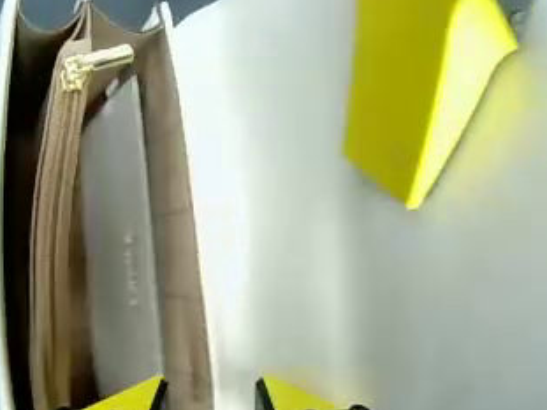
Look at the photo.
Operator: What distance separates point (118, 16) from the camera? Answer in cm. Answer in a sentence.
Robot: In this image, the depth of point (118, 16) is roughly 24.3 centimeters.
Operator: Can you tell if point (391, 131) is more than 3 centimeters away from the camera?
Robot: Yes
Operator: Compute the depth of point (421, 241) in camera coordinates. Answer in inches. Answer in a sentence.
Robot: In camera coordinates, point (421, 241) has a depth of 2.7 inches.
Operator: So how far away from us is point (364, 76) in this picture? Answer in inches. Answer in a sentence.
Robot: Relative to the camera, point (364, 76) sits at a depth of 2.6 inches.
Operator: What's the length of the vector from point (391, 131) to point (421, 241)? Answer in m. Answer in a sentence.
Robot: Between point (391, 131) and point (421, 241), the distance is 0.021 meters.
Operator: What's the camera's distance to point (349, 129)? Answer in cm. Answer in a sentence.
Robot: Point (349, 129) appears at a camera distance of 7.7 centimeters.
